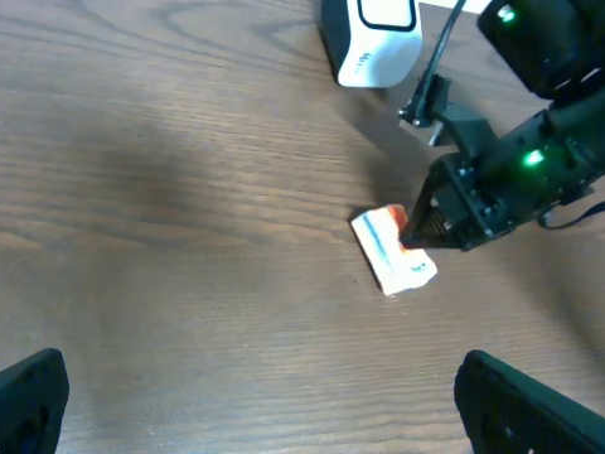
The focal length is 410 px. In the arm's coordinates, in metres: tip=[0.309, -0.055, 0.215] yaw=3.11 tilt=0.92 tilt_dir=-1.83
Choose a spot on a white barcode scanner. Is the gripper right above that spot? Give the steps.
White barcode scanner: at (368, 27)
Where the gripper would land: (166, 399)
Error right in the picture ~ 0.152 m
Error up in the picture ~ 0.340 m
Picture right, in the arm's axes = (cos(yaw), sin(yaw)) = (cos(3.11), sin(3.11)) = (-1.000, 0.032)
Picture up, in the arm's axes = (-sin(yaw), cos(yaw)) = (-0.032, -1.000)
Move = error right * picture right + error up * picture up = 0.152 * (-1.000, 0.032) + 0.340 * (-0.032, -1.000) = (-0.163, -0.335) m
Target = tip + move = (0.309, -0.055) + (-0.163, -0.335) = (0.146, -0.390) m
Length of the move = sqrt((-0.163)**2 + (-0.335)**2) = 0.373 m
Lined up (within 0.02 m)? 0.373 >= 0.02, so no
